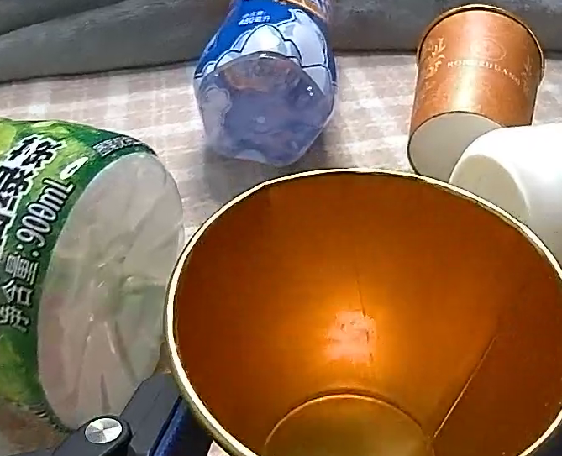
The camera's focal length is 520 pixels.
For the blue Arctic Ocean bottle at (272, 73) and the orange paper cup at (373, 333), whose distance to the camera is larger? the blue Arctic Ocean bottle
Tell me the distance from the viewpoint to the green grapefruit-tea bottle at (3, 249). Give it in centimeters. 9.9 cm
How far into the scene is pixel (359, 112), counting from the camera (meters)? 0.284 m
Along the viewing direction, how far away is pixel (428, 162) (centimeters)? 22.1 cm
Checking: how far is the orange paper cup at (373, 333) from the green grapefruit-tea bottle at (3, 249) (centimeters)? 9.1 cm
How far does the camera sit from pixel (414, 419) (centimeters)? 13.5 cm
